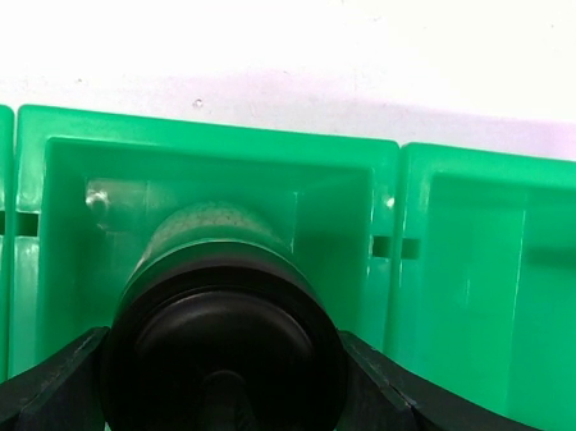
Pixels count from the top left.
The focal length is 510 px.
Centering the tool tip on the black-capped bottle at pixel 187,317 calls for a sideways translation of 0.7 cm left.
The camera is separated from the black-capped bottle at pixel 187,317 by 11.3 cm.
